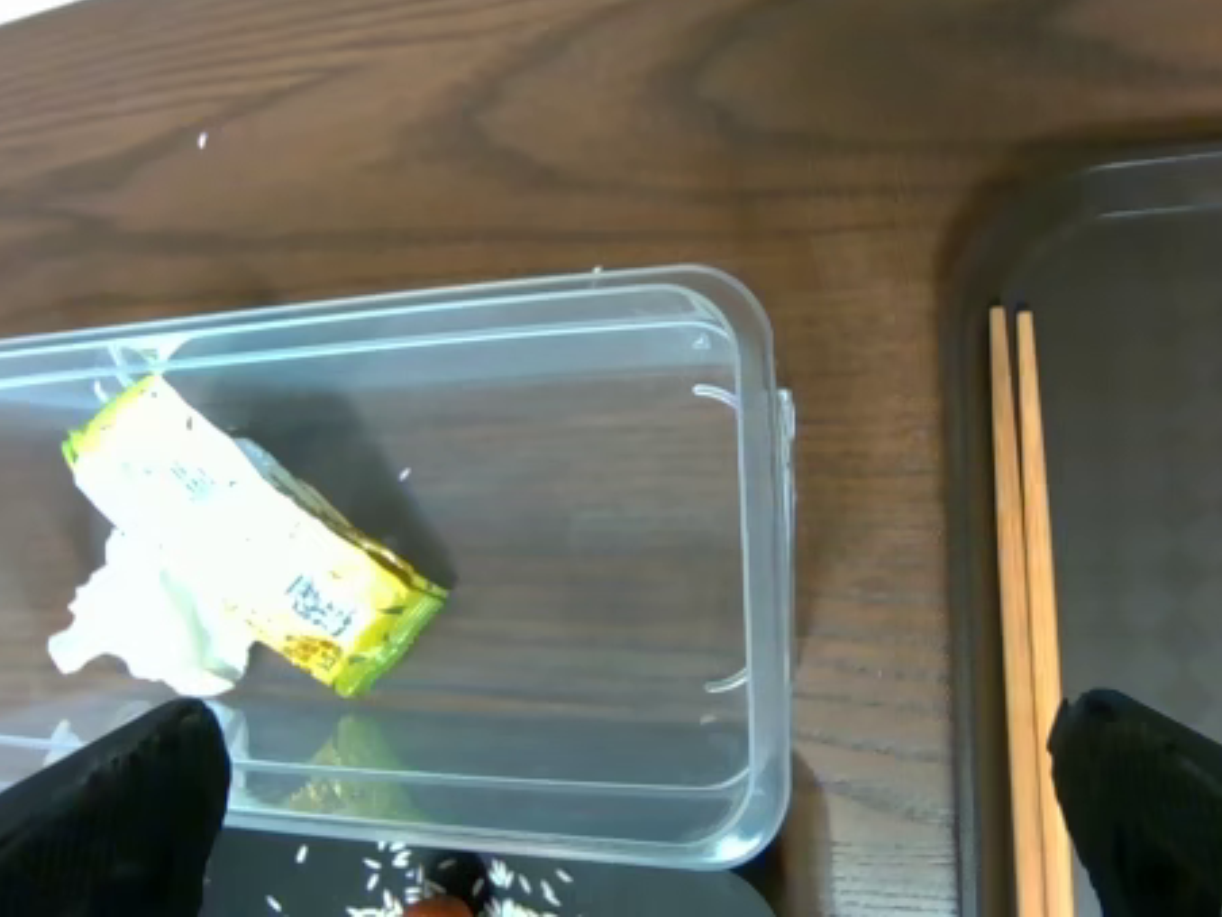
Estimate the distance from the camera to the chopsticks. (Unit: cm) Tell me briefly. Roughly 25.6 cm from the viewpoint.
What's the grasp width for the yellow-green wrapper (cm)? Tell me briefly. About 5.1 cm across.
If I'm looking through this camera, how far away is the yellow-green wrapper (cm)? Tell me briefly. Depth: 29.4 cm.
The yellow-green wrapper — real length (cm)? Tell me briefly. About 13.1 cm, I think.
